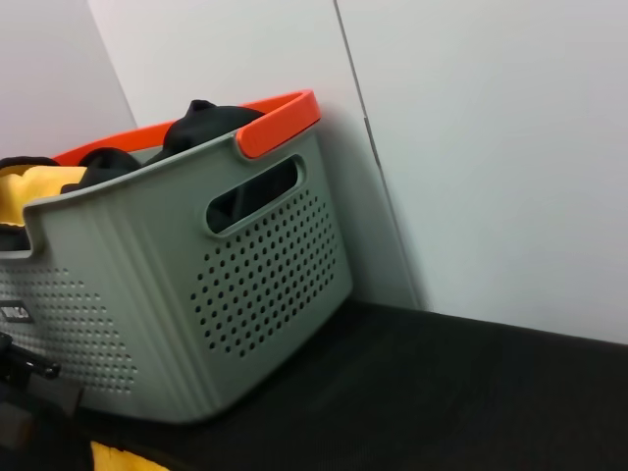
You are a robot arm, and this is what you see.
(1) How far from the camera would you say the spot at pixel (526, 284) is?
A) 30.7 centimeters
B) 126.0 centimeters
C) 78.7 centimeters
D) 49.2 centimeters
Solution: D
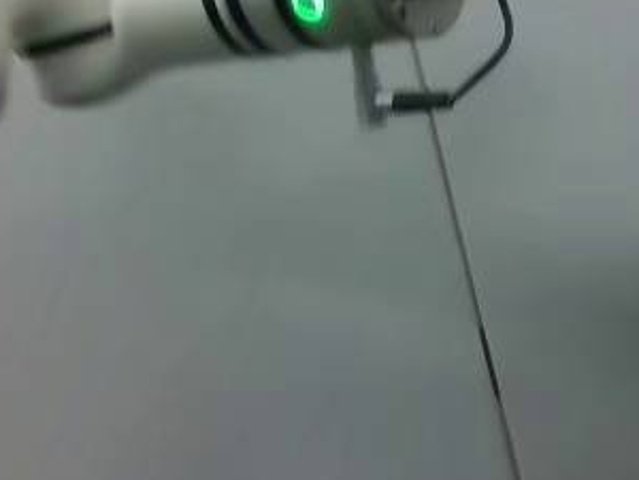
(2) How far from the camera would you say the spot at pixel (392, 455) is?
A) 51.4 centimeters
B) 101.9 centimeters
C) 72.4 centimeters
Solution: C
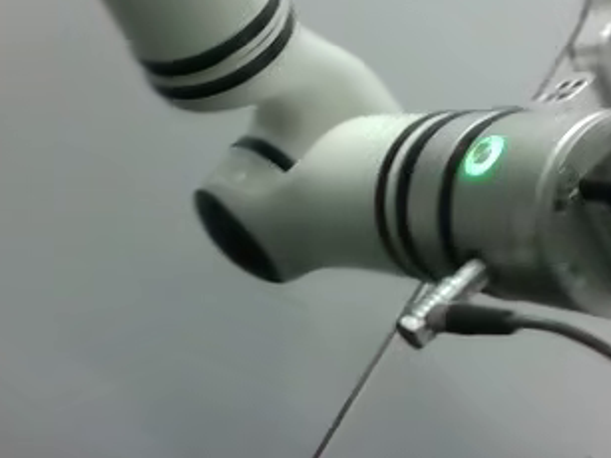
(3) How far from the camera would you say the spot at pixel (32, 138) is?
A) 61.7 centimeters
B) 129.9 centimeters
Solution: A
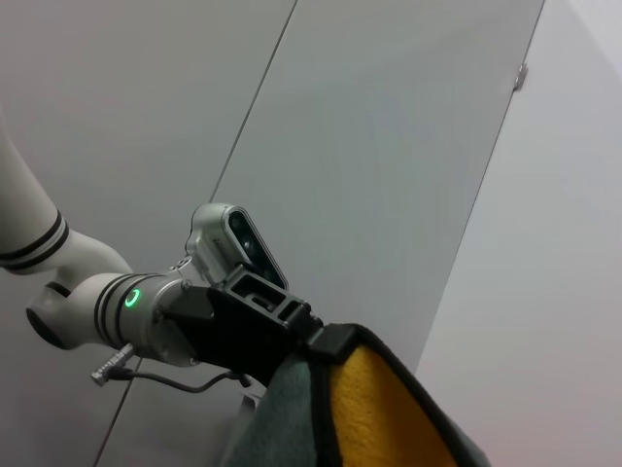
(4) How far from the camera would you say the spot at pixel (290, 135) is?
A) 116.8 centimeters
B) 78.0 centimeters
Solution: B
